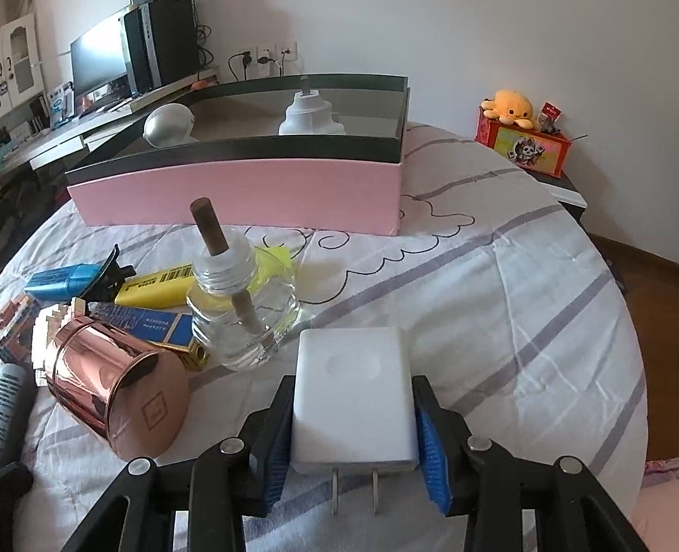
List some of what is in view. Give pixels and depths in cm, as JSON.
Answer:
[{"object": "pink box", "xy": [235, 194], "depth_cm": 18.6}, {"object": "white plug adapter", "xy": [354, 391], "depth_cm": 9.5}]

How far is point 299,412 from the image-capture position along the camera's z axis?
3.62 inches

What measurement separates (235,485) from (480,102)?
53.19 inches

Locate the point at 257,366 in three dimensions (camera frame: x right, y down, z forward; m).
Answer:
(-0.034, 0.037, 0.126)

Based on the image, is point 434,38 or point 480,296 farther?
point 434,38

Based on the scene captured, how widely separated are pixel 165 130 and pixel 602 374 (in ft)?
1.149

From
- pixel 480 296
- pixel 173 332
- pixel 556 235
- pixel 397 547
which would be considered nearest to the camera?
pixel 397 547

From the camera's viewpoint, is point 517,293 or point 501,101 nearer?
point 517,293

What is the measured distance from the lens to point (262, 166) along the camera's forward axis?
17.0 centimetres

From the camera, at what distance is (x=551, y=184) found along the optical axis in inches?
35.92

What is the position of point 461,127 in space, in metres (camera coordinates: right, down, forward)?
(0.483, -0.612, 1.131)

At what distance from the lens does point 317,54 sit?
104.2 cm

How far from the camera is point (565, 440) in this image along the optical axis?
8.9 centimetres

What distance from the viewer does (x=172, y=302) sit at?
148mm

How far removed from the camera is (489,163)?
0.260 m

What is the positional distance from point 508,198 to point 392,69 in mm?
1105

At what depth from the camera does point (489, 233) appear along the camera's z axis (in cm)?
18.2

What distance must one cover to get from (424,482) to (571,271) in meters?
0.152
